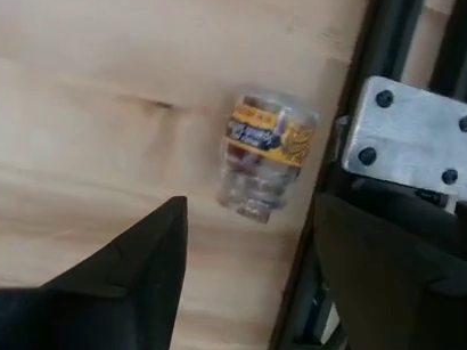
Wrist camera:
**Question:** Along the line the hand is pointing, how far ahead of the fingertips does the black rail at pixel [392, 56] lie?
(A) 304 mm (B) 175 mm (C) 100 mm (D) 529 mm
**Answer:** (C) 100 mm

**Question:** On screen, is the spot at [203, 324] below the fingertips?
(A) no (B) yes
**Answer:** (B) yes

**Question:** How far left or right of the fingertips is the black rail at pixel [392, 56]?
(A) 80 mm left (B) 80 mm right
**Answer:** (B) 80 mm right

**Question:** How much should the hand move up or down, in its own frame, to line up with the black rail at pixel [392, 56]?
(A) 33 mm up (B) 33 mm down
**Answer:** (A) 33 mm up

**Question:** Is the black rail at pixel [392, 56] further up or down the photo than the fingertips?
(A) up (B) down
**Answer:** (A) up

